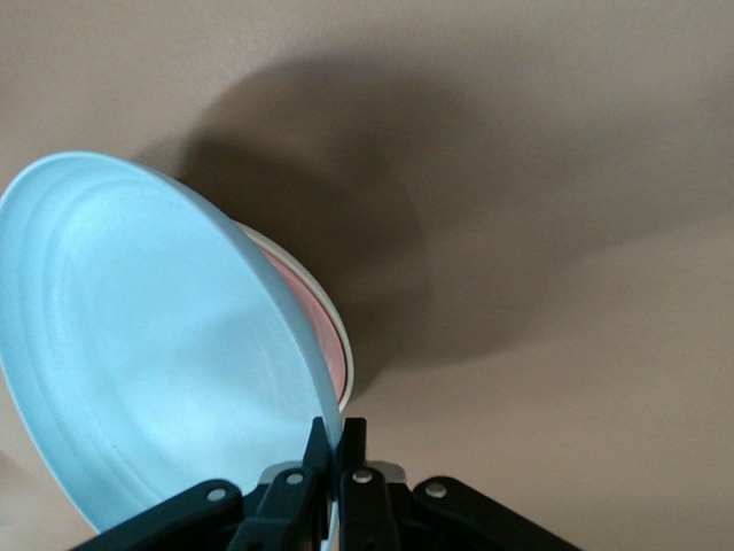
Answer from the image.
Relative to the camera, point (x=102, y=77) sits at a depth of 9 inches.
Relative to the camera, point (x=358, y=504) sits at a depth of 4 inches.
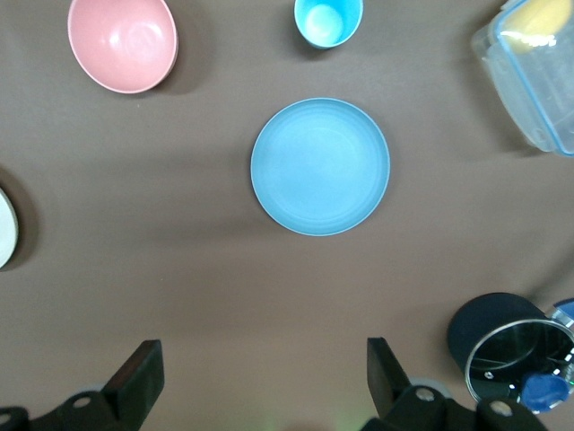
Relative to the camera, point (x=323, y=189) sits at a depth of 21 inches.
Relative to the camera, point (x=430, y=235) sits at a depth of 21 inches.
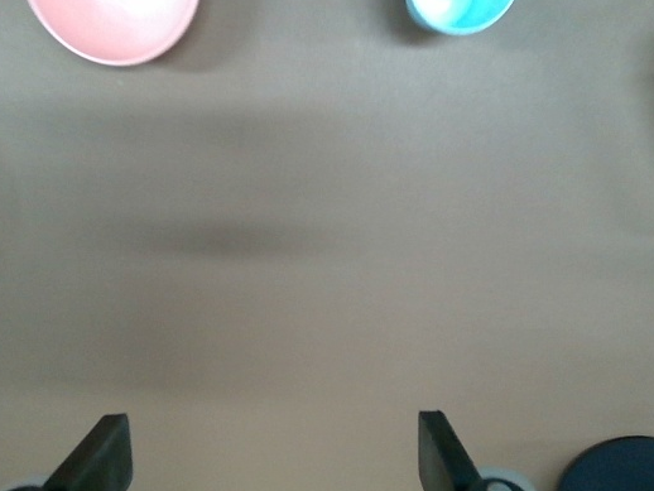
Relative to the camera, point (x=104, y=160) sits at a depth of 18 inches.
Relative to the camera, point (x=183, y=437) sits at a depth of 21 inches.
